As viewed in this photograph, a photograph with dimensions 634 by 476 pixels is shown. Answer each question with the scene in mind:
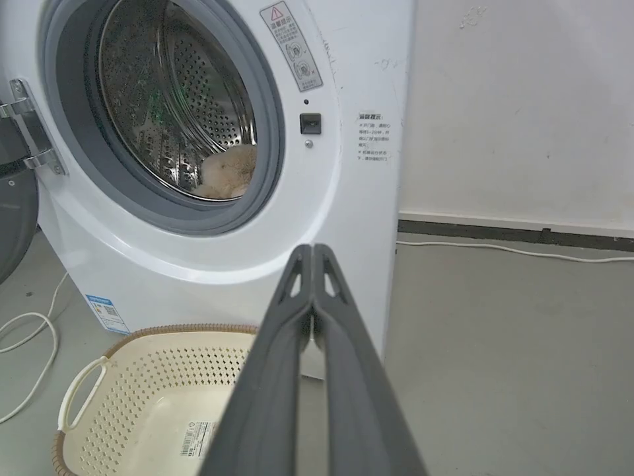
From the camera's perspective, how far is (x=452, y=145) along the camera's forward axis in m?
0.886

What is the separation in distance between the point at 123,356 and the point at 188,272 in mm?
190

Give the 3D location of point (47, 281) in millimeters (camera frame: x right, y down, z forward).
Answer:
(-811, 130, 936)

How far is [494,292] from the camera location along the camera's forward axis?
0.802 meters

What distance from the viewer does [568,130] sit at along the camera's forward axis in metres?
0.793

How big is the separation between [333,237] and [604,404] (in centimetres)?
59.3

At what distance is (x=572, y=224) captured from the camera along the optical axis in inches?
34.94

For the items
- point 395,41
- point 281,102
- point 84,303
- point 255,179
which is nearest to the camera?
point 395,41

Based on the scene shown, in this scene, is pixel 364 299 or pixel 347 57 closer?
pixel 347 57

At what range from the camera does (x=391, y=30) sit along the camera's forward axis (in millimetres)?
290

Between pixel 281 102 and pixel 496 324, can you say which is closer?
pixel 281 102

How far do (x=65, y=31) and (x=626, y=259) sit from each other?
4.102ft

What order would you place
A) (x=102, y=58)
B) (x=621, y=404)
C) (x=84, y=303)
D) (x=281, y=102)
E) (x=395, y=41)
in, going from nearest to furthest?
(x=395, y=41) → (x=281, y=102) → (x=102, y=58) → (x=621, y=404) → (x=84, y=303)

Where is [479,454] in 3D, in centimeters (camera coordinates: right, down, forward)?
(26.7, 35.4, 50.9)

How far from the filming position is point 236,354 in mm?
579

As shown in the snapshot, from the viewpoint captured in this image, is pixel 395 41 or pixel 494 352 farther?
pixel 494 352

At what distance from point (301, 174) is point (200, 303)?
1.020ft

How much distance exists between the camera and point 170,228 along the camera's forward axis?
1.687ft

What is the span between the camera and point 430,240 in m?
0.985

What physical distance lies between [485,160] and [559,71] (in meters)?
0.235

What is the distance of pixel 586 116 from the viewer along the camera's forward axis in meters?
0.768

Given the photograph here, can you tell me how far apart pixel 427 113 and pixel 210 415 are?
86.0cm

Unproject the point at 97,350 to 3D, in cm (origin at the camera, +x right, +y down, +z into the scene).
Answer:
(-50.8, 25.8, 71.6)
